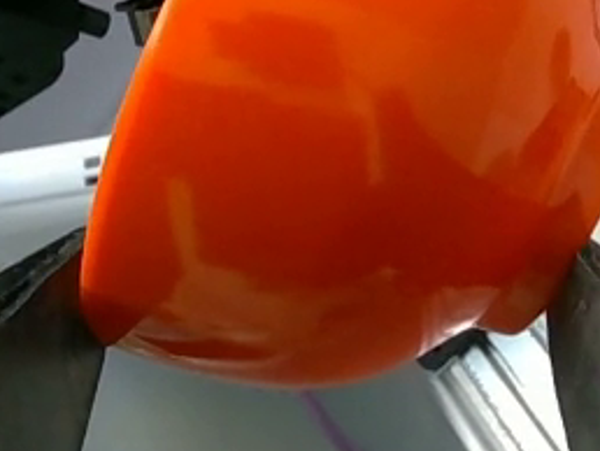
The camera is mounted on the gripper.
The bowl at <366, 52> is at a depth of 10.4 cm.
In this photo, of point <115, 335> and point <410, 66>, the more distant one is point <115, 335>.
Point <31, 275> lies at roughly 12.1 cm from the camera.
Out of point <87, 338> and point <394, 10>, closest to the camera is point <394, 10>.
